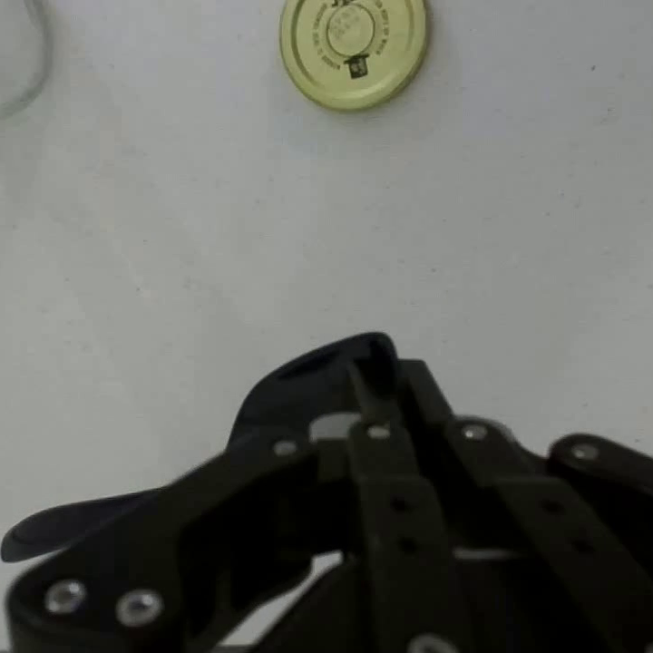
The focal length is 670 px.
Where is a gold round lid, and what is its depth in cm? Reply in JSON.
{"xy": [352, 39], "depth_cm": 30.5}
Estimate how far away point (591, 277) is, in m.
0.313
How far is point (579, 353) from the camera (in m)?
0.325
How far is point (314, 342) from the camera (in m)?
0.362
